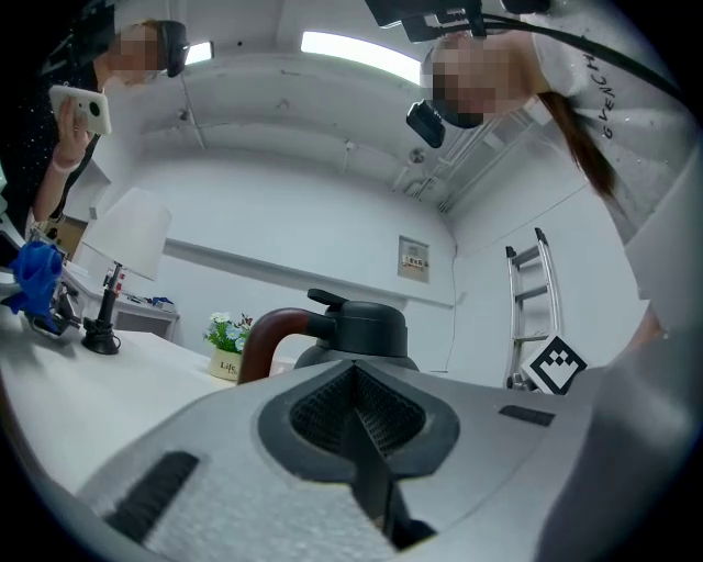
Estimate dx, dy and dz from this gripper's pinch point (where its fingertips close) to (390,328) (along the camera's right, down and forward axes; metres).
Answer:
(0.029, -0.006, 0.042)

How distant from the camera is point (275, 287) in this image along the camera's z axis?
1.652m

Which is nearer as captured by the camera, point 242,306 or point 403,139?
point 242,306

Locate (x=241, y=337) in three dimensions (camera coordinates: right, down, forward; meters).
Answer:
(-0.297, 0.157, 0.383)

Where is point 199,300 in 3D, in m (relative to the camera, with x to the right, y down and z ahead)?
(-1.612, 0.222, 1.380)

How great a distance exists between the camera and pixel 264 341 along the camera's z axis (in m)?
0.112

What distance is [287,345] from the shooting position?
1.524 meters

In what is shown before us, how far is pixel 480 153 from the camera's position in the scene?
1.680m

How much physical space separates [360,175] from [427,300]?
2.107 metres

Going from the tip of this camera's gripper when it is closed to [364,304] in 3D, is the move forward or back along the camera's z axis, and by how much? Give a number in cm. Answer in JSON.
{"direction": "forward", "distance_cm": 5.0}

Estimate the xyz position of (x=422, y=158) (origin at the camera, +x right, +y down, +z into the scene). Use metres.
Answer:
(0.893, -1.538, 1.740)

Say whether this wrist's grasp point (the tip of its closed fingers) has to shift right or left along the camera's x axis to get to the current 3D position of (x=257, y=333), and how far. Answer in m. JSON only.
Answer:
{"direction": "left", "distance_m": 0.080}

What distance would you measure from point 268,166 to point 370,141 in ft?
4.806

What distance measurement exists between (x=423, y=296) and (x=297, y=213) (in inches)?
73.75

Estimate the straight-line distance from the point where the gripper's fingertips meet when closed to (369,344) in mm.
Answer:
32

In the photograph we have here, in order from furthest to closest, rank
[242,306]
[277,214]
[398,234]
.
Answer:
[398,234] > [277,214] > [242,306]

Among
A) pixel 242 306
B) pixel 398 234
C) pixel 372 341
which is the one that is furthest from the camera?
pixel 398 234

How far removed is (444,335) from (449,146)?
261.9 cm

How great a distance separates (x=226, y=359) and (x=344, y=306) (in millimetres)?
448

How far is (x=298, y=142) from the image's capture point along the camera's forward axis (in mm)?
1887

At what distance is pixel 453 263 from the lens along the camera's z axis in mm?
2369

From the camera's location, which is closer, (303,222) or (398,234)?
(303,222)

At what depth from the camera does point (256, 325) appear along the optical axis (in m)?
0.117

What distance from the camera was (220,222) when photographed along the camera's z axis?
1.558 meters

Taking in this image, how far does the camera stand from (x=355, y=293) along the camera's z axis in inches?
73.63

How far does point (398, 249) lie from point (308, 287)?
4.042ft
